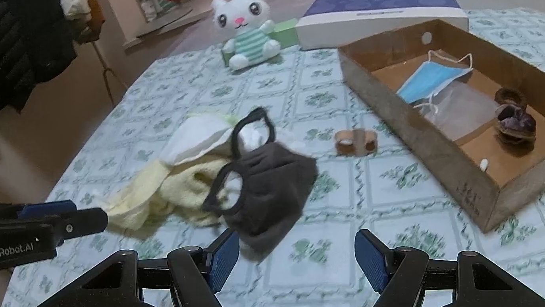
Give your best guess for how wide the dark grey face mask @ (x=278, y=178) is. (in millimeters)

around 87 mm

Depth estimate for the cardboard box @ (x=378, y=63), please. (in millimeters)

around 472 mm

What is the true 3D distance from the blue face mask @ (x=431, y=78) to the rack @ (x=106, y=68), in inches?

around 65.9 in

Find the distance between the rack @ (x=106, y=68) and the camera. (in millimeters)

around 1390 mm

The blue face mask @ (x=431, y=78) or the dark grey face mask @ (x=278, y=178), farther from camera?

the blue face mask

